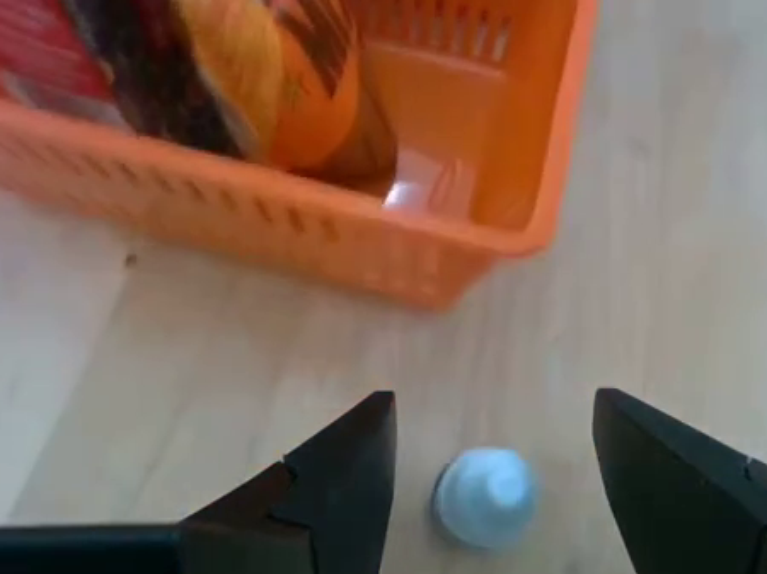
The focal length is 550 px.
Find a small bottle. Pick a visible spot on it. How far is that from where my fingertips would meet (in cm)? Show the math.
Where the fingertips would meet: at (492, 408), depth ≈ 11.0 cm
Small bottle: at (483, 499), depth ≈ 11.4 cm
Forward = object depth − fingertip depth = 11.4 − 11.0 = 0.4 cm
Right of the fingertips ≈ -0.1 cm
Down from the fingertips ≈ 2.0 cm
Straight-line distance = √(forward² + right² + down²) = √(0.4² + (-0.1)² + 2.0²) = 2.0 cm
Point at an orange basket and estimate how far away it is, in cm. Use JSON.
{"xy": [454, 256], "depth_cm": 10.3}
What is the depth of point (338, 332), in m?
0.14
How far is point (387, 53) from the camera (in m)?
0.18
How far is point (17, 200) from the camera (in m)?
0.15
